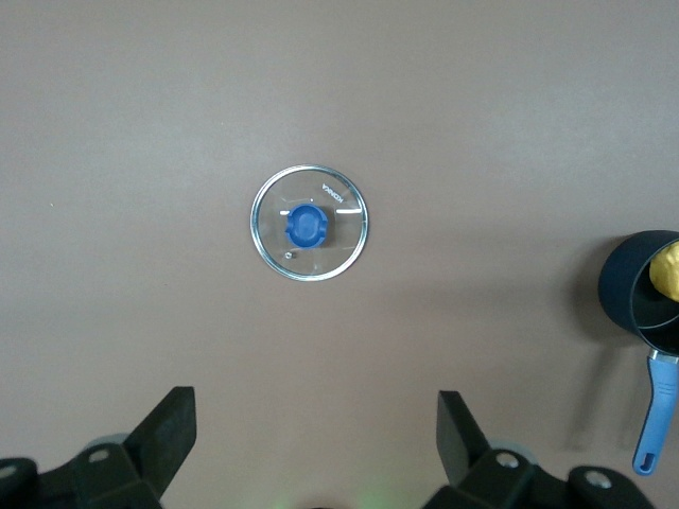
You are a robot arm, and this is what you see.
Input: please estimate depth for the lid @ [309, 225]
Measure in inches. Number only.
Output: 21.9
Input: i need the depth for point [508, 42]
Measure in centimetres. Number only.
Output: 56.6
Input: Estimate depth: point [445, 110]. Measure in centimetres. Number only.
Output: 58.2
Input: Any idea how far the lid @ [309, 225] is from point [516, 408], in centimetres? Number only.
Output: 44.4
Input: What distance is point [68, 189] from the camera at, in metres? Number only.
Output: 0.611
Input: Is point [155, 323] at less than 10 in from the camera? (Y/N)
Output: N
